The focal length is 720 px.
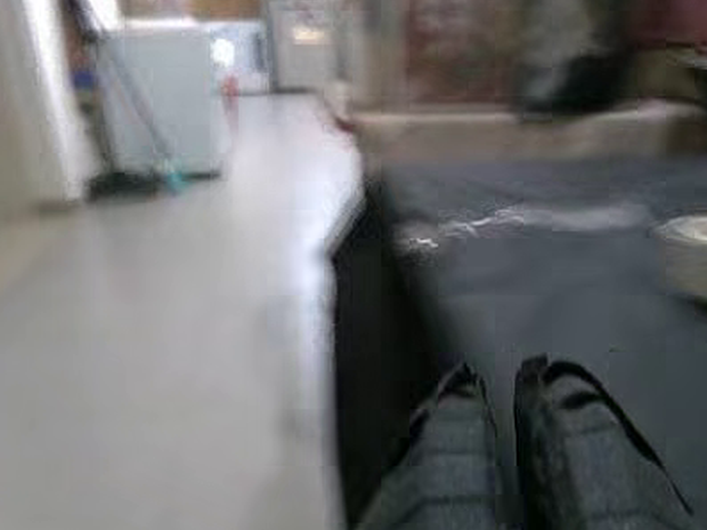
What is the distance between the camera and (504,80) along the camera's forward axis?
112.8 cm

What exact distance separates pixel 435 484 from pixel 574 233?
48.4 cm

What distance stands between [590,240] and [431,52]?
0.671m

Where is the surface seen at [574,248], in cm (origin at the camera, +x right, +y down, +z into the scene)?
(15.3, -1.1, 49.6)

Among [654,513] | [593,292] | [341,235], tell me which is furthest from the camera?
[341,235]

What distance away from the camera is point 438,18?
42.84 inches

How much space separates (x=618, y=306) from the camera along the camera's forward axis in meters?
0.401

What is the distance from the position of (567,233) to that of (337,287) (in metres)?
0.346

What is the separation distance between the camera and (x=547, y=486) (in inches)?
2.82

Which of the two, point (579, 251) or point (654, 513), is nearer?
point (654, 513)

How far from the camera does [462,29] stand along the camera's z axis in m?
1.096

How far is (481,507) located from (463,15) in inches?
43.46

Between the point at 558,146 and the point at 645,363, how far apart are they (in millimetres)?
843

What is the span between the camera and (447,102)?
44.70 inches

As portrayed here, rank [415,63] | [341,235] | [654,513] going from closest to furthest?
[654,513] < [341,235] < [415,63]

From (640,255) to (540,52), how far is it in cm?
69.9

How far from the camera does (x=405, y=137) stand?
110.4 centimetres

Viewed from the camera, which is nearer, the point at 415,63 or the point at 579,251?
the point at 579,251

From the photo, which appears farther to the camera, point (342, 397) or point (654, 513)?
point (342, 397)

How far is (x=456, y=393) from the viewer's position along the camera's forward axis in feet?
0.281

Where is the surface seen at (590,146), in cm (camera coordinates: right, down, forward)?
(37.2, -18.4, 113.4)

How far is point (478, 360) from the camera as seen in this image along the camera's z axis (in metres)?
0.355

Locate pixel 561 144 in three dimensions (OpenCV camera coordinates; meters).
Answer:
(0.325, -0.185, 1.128)
